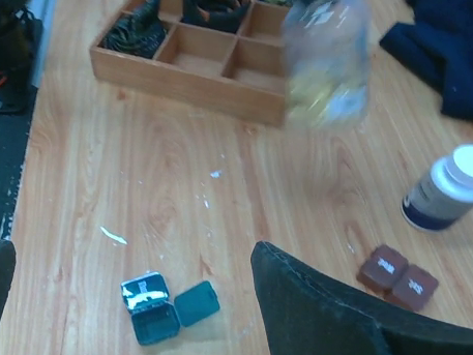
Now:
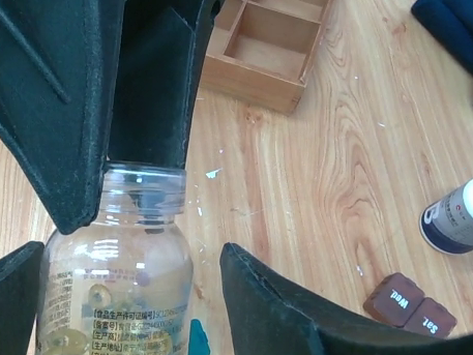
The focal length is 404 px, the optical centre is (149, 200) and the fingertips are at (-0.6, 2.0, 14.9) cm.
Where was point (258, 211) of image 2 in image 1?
[257, 203]
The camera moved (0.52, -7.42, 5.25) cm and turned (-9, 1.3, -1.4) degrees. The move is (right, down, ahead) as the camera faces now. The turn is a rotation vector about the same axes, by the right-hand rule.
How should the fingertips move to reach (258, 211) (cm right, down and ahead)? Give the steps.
In image 1: (257, 203)
Lens distortion: small
Without the rotation = (257, 203) rotated by (9, -1.3, 1.4) degrees = (249, 142)
Disparity in y = 142 − 211 = -69 px
Pixels from centre = 142 − 200 = -58 px
Depth = (focal length × move down − pixels from centre × move ahead) / disparity = (404 × (-7.42) − (-58) × 5.25) / (-69) = (-2997.68 − (-304.5)) / (-69) = -2693.18 / (-69) = 39.0 cm
Right of the camera = (x − centre x) × depth / focal length = (258 − 149) × 39.0 / 404 = 10.5 cm
Down from the camera = (y − centre y) × depth / focal length = (211 − 200) × 39.0 / 404 = 1.1 cm
From the fingertips = (right, down, depth) − fingertips = (10.5, 1.1, 39.0) − (-0.6, 2.0, 14.9) = (11.1, -0.9, 24.1) cm
Is that point where the fingertips would close? no
